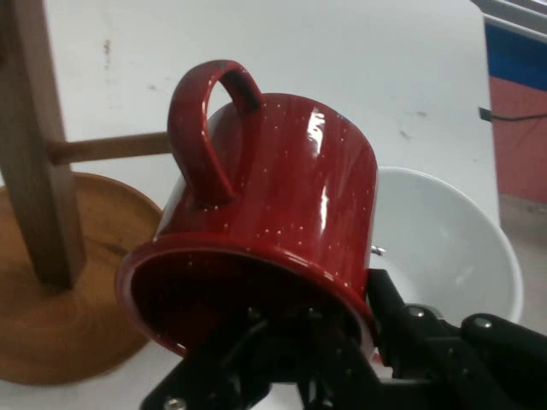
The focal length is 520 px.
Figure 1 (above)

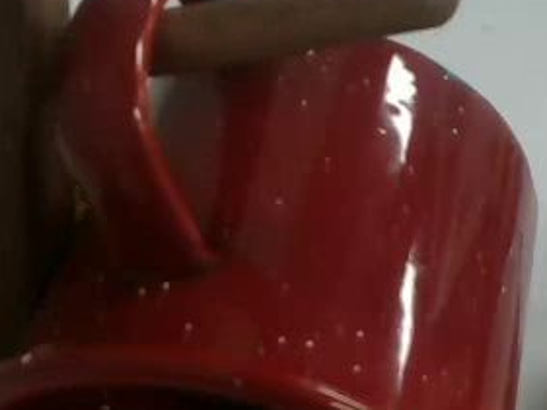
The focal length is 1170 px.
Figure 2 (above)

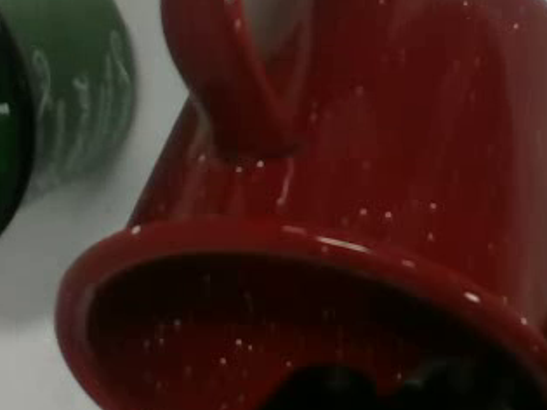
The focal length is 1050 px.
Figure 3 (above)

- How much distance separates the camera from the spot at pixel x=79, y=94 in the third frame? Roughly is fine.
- 285 millimeters
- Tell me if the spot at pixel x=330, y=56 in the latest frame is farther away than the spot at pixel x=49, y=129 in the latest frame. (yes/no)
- No
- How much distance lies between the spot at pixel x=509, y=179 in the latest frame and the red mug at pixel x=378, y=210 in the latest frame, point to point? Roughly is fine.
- 27 millimeters
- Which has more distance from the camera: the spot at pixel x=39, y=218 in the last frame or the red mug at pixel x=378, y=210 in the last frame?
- The spot at pixel x=39, y=218 in the last frame
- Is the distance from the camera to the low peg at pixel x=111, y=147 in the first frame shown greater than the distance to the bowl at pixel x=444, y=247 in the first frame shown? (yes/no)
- No
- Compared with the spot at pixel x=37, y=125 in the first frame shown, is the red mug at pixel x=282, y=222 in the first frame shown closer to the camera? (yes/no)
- Yes
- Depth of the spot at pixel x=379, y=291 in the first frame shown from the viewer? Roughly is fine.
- 154 millimeters
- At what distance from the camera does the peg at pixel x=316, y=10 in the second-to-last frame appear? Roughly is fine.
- 146 millimeters
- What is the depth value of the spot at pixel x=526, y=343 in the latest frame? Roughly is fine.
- 140 millimeters
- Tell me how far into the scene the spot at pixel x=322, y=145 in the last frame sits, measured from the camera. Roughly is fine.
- 144 millimeters
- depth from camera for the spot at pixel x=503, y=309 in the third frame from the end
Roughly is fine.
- 344 millimeters
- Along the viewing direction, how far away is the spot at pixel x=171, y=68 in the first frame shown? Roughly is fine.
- 481 millimeters
